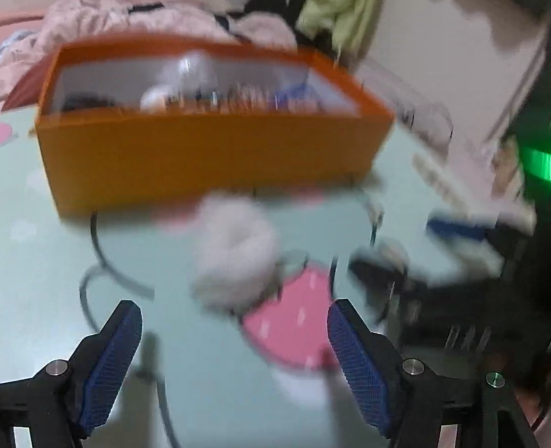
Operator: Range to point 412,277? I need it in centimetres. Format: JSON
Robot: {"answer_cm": 14.0}
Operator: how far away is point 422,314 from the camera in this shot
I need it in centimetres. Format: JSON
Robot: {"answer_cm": 12.1}
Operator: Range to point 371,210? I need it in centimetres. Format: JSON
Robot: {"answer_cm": 23.3}
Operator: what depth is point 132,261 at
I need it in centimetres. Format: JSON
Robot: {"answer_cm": 14.4}
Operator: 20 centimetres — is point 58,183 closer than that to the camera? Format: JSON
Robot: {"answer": true}
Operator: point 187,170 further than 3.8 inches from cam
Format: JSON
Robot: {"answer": true}
